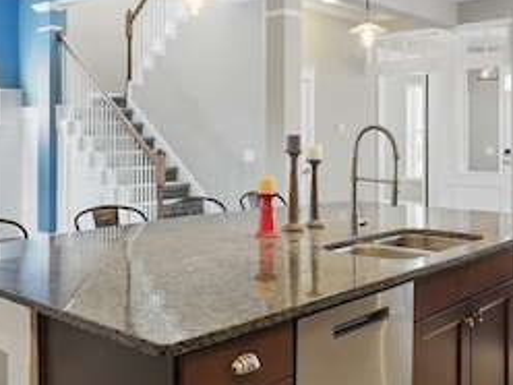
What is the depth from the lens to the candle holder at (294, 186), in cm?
298.2
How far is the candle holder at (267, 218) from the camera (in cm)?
280.1
